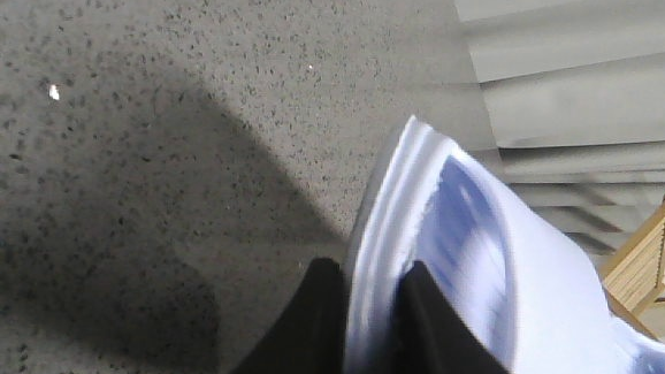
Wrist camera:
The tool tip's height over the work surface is 4 inches.
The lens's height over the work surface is 6 inches.
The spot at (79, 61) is 0 inches above the work surface.
